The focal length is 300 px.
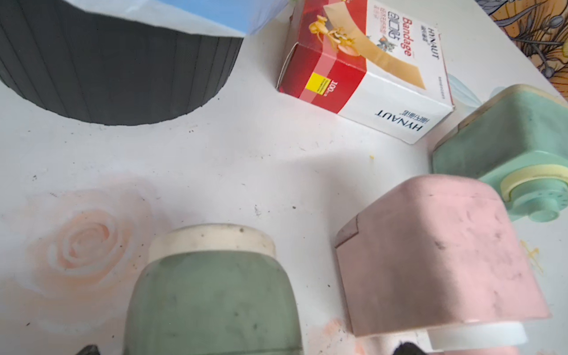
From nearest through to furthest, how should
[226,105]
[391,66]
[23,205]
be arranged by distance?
[23,205]
[226,105]
[391,66]

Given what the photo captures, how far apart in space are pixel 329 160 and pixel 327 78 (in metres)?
0.059

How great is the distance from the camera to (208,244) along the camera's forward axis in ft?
0.302

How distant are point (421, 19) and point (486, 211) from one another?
353 millimetres

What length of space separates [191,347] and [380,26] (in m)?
0.283

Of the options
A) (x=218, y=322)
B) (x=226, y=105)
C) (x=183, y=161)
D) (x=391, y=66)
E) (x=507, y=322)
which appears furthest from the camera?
(x=391, y=66)

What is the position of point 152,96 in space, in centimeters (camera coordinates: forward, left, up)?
(17.8, 8.1, 4.6)

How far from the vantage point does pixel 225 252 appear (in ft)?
0.304

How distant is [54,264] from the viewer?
0.456 ft

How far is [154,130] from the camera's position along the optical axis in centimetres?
19.8

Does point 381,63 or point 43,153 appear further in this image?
point 381,63

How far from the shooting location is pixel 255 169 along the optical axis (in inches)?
8.35

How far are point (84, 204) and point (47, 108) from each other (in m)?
0.066

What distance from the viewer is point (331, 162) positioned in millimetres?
241

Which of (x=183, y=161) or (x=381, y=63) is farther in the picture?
(x=381, y=63)

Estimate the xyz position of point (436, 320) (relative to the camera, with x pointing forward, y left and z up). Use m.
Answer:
(0.125, -0.060, -0.054)

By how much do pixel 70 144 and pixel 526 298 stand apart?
0.241m

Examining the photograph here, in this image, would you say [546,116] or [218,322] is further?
[546,116]

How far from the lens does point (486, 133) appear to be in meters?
0.232

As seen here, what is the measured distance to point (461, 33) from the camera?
0.440m

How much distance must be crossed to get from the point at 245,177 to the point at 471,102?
11.37 inches

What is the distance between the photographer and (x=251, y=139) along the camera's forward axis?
224mm

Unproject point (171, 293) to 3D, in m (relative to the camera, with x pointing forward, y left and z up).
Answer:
(0.081, 0.032, -0.031)
